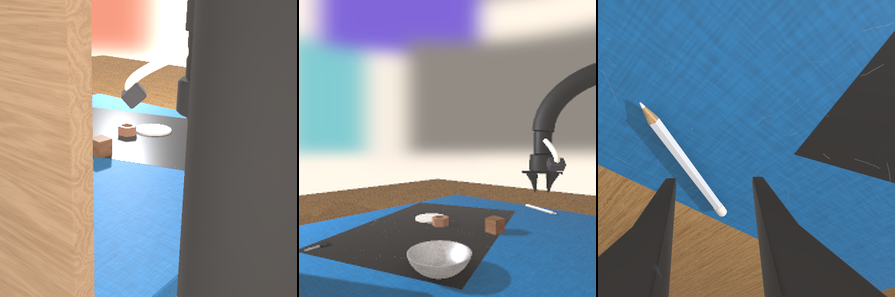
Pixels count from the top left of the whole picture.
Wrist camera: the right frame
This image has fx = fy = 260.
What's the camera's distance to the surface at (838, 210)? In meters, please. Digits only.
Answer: 0.270
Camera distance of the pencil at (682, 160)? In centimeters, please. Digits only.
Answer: 18.7
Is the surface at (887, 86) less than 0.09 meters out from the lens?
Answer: No.
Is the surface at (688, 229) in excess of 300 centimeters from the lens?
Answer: No.
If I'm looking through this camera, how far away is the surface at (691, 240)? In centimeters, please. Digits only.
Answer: 145.1
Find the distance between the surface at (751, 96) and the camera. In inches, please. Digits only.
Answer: 6.7
